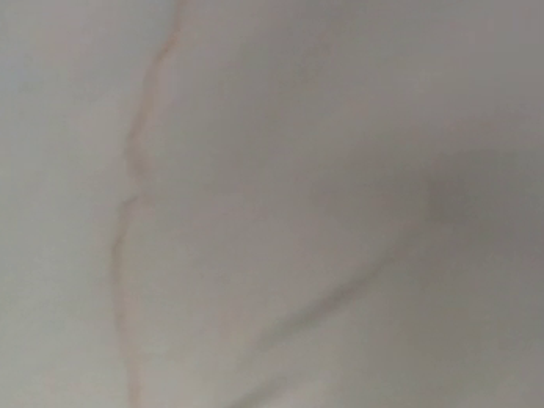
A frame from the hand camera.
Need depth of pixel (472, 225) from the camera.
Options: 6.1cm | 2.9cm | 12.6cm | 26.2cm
12.6cm
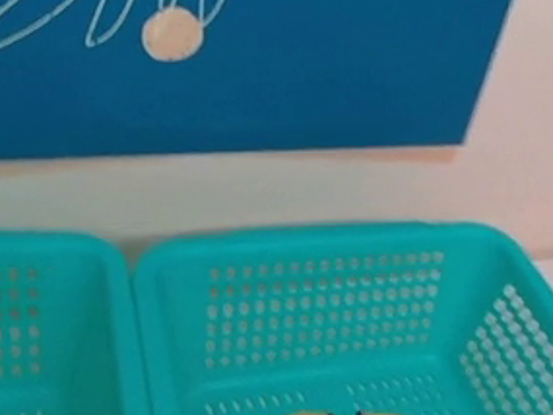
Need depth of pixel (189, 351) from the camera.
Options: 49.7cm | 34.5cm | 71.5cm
49.7cm
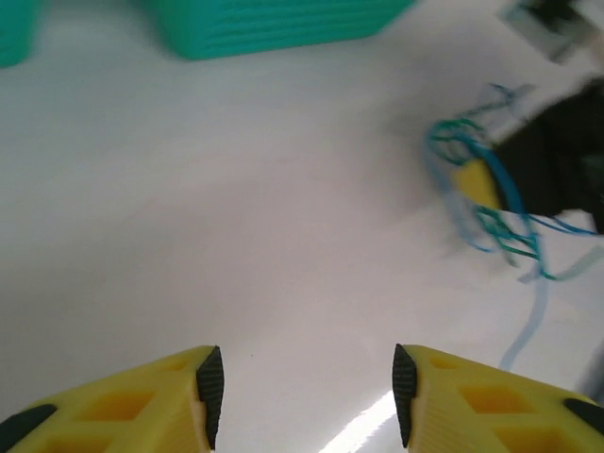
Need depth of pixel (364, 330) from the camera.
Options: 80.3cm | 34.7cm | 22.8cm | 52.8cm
22.8cm
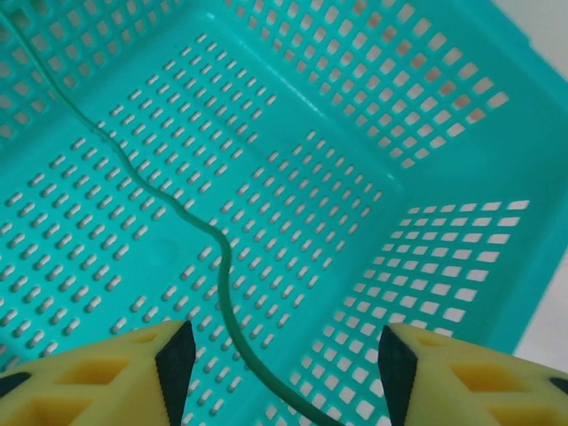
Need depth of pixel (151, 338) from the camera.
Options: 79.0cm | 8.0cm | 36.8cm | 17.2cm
8.0cm
